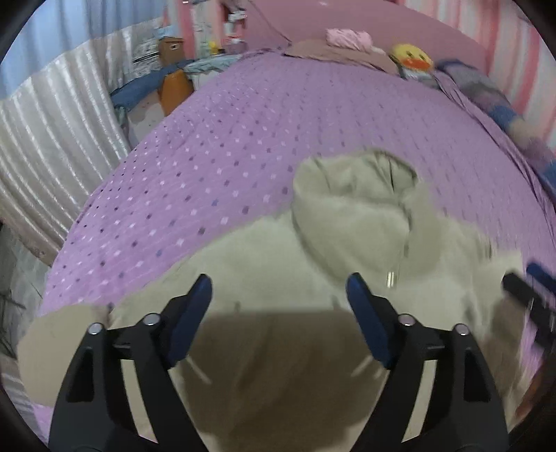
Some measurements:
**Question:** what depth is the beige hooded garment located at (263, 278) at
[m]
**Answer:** 0.224

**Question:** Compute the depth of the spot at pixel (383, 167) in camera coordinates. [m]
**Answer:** 0.295

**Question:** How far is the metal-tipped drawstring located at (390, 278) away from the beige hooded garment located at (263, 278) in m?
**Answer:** 0.142

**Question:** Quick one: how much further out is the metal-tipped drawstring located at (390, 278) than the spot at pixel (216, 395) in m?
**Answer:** 0.060

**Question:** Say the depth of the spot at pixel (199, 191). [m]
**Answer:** 0.343

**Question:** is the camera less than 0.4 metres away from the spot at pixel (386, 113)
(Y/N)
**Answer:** N

